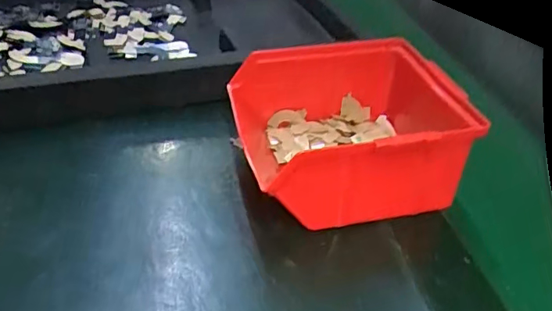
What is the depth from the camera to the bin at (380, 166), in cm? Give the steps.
Edge pixels: (236, 129), (489, 129)
Actual size parallel to the image plane ≈ 16.3 cm
Apparent size = 489 - 236 = 253 px
Focal length ≈ 500 px
Depth = focal length * actual size / apparent size = 500 * 16.3 / 253 = 32.2 cm
